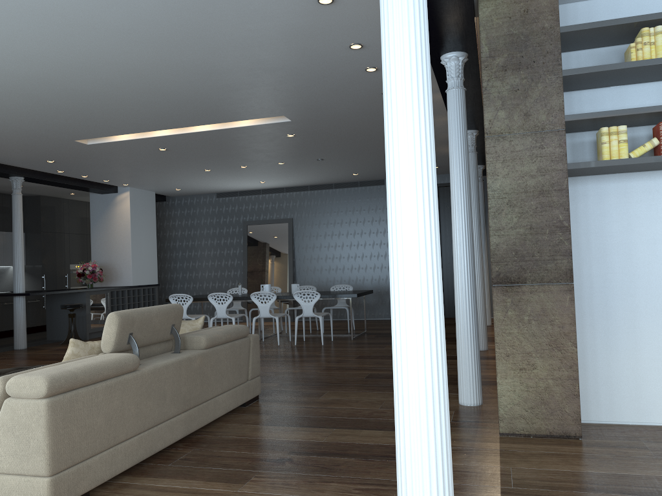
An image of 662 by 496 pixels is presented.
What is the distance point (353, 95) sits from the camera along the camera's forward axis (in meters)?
6.16

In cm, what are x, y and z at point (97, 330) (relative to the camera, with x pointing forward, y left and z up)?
(1085, 441, -156)

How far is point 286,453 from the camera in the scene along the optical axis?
364 centimetres

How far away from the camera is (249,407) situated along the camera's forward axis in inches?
192

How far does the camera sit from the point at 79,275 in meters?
11.0

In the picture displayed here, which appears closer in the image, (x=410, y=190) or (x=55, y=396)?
(x=410, y=190)

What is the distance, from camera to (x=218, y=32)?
14.4 ft

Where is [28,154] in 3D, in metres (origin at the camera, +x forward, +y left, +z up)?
(8.43, 4.45, 1.37)

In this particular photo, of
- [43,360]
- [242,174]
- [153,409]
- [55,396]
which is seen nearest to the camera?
[55,396]

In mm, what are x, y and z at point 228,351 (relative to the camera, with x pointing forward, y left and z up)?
(4592, 821, -831)

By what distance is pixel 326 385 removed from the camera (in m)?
5.67

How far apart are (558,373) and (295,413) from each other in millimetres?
2055

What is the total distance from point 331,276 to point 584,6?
898cm

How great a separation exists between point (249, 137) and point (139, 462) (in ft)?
17.4

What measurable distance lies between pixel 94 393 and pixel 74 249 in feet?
37.7

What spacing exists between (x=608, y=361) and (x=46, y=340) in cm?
1007

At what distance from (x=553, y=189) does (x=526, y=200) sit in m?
0.18

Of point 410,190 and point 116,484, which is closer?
point 410,190

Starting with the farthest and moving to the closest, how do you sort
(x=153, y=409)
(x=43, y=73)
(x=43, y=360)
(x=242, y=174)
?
1. (x=242, y=174)
2. (x=43, y=360)
3. (x=43, y=73)
4. (x=153, y=409)

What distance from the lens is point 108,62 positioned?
194 inches

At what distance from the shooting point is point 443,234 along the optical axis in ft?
39.3

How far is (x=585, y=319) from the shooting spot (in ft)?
13.3

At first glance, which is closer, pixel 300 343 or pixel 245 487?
pixel 245 487
